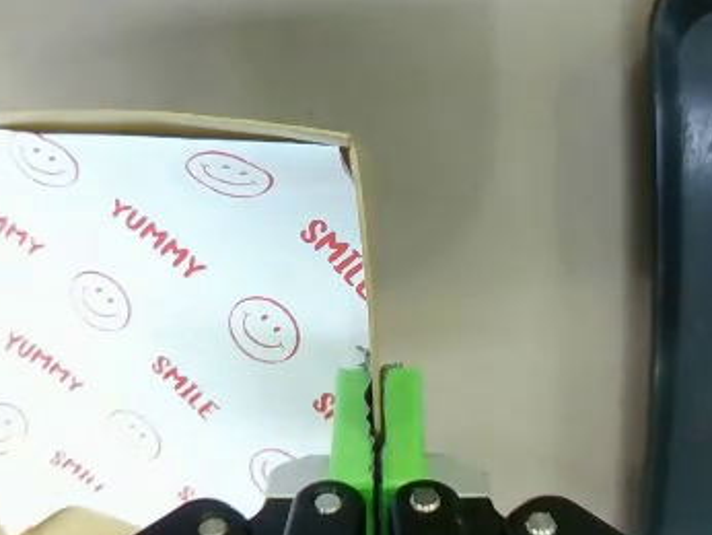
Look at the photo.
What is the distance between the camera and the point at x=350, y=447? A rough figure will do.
Approximately 12 centimeters.
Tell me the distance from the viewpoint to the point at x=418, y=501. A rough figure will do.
Approximately 10 centimeters.
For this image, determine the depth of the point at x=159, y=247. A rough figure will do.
Approximately 15 centimeters.
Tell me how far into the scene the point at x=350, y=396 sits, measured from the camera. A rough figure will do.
Approximately 13 centimeters.
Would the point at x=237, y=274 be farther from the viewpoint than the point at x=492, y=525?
Yes.
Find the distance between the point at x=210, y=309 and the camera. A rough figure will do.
Approximately 16 centimeters.
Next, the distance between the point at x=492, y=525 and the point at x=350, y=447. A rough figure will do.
Approximately 3 centimeters.
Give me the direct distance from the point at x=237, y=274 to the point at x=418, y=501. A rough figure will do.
Approximately 7 centimeters.
